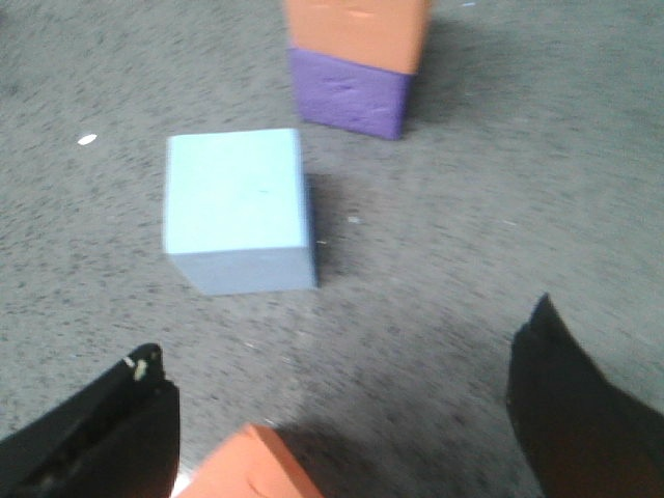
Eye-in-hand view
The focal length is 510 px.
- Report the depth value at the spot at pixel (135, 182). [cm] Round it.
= 30
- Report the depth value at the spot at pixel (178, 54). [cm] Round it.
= 33
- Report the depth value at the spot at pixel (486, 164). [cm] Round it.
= 30
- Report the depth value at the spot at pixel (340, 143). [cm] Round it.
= 30
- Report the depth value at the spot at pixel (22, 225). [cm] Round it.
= 29
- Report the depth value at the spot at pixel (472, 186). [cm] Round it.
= 29
